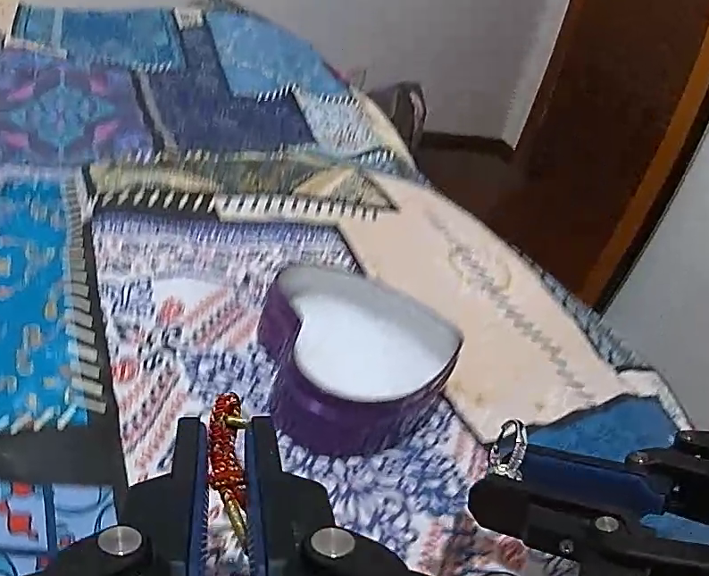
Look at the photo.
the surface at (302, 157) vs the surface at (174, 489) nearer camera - The surface at (174, 489).
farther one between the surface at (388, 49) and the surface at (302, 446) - The surface at (388, 49).
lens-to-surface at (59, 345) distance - 225 millimeters.
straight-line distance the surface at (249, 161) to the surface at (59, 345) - 271 millimeters.
